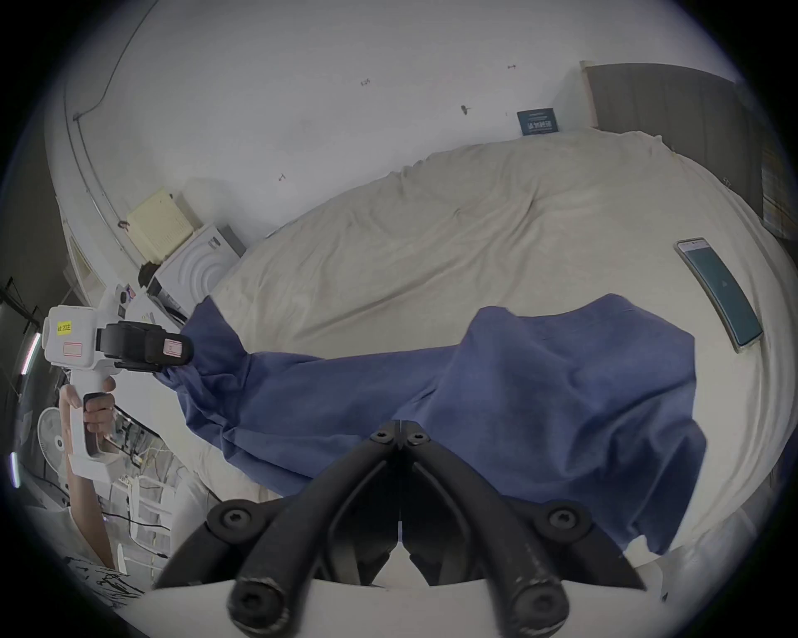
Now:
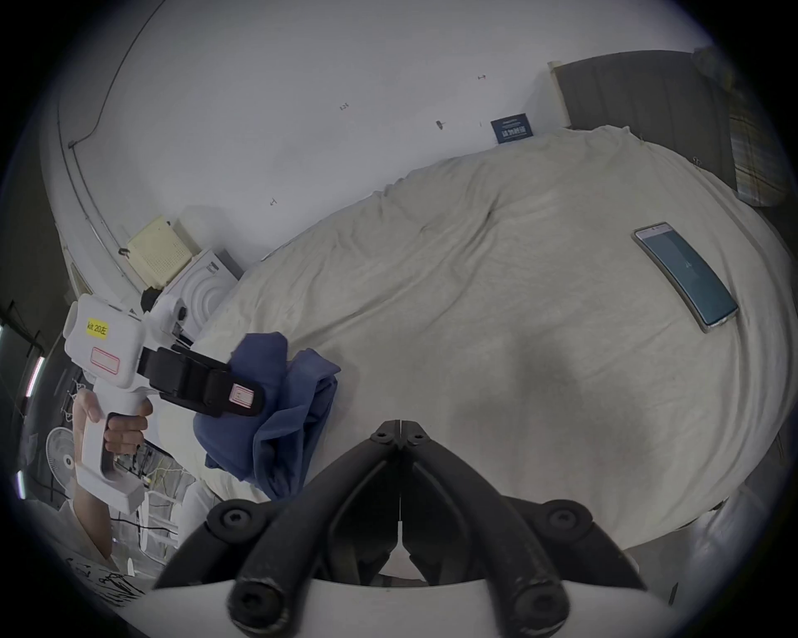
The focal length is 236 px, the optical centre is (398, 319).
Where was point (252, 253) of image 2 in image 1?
[256, 230]
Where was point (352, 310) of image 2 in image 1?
[378, 295]
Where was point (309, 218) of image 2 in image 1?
[319, 196]
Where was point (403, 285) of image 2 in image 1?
[439, 271]
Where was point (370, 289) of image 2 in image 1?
[398, 273]
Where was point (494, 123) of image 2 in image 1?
[520, 115]
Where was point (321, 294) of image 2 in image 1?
[337, 275]
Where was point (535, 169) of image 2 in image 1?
[571, 165]
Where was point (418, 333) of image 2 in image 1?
[464, 328]
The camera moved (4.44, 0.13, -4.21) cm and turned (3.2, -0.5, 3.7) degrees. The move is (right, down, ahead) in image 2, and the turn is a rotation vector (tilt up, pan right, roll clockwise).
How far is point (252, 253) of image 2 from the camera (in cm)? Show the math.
In image 1: (256, 230)
Lens distortion: too large to triangulate
Depth by eye ≈ 140.9 cm
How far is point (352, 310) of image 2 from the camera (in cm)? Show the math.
In image 1: (378, 295)
Lens distortion: small
With the camera's turn undone = (378, 295) rotated by (-3.2, 0.5, -3.7) degrees = (379, 310)
Shift in x = 379 - 352 = 27 px
Pixels from centre = 379 - 398 = -19 px
Depth = (focal length * move right - pixels from centre * move ahead) / shift = (236 * 4.44 - (-19) * (-4.21)) / 27 = (1047.84 - 79.99) / 27 = 967.85 / 27 = 35.8 cm
